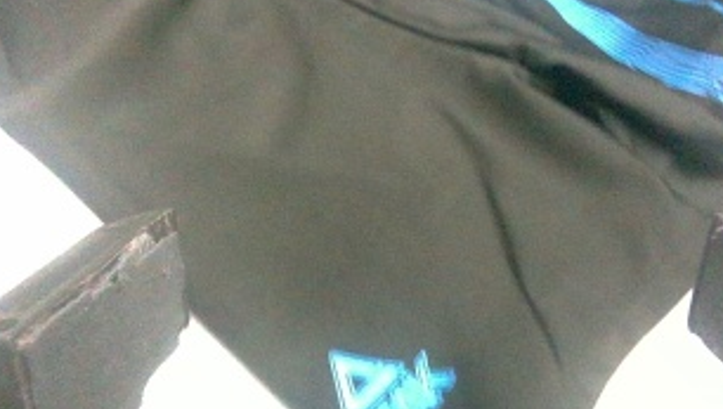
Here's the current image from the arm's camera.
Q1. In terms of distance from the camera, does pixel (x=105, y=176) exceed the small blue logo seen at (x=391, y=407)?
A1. yep

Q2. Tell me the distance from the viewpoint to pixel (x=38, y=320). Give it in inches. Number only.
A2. 2.3

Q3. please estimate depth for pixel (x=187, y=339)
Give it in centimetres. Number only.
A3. 14.8

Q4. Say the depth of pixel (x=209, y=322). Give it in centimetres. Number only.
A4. 15.1

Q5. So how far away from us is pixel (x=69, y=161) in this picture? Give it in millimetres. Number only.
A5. 180

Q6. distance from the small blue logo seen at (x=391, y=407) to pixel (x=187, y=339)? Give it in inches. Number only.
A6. 2.4

